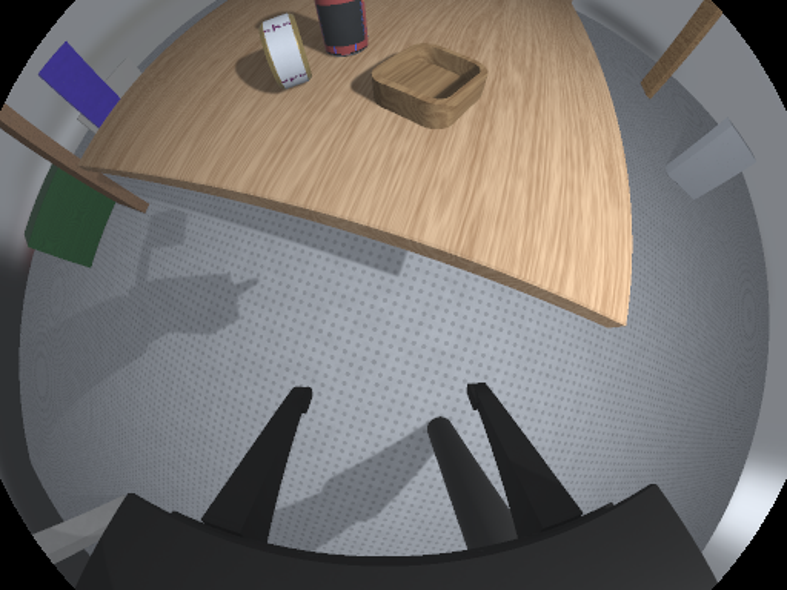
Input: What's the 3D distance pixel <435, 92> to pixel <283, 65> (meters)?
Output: ~0.15 m
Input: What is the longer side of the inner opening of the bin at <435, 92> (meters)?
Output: ~0.08 m
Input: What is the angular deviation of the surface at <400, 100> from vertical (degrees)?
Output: ~1°
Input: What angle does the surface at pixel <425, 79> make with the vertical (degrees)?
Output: ~90°
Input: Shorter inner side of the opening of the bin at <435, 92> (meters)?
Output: ~0.07 m
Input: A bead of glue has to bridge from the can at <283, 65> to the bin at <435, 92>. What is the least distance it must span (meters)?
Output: ~0.06 m
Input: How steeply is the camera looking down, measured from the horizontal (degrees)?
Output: ~81°
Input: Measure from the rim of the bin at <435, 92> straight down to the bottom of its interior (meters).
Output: ~0.02 m
